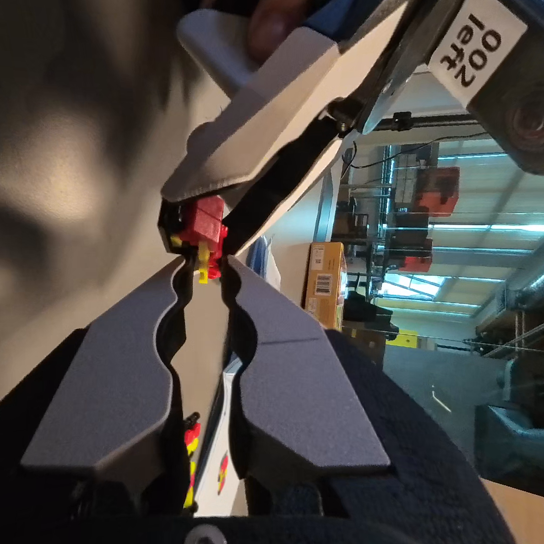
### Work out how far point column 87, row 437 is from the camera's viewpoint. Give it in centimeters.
6.2 cm.

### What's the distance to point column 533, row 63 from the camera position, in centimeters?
17.1 cm.

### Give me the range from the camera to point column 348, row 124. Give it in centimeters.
18.5 cm.

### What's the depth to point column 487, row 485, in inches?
19.0 in.

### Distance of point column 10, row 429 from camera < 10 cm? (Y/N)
Y.

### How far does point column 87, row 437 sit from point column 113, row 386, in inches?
0.5 in.

